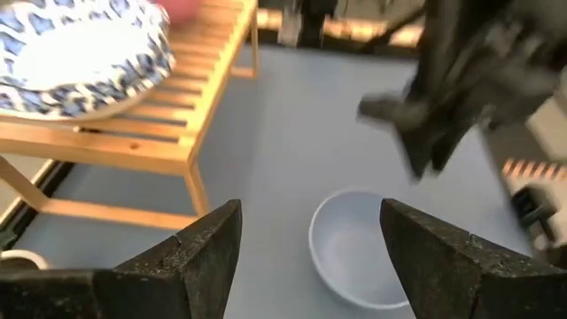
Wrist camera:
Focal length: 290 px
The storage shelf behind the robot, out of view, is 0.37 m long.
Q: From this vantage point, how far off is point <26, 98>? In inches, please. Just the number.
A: 9.2
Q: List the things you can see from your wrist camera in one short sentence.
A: I can see a wooden slatted rack, a blue-and-white patterned item on top of it, a pale round bowl, a grey surface, gripper fingers and a blurry dark object.
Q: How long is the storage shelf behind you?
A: 0.37 m
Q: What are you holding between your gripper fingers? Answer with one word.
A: Nothing
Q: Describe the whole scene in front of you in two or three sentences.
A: A grey work surface holds a pale, round bowl-like container near the gripper fingers, with a slatted wooden rack at the upper left. Something with a blue-and-white pattern rests on the rack, next to a partly visible reddish-pink object. A blurry dark shape, which may be part of another robot arm, fills the upper right.
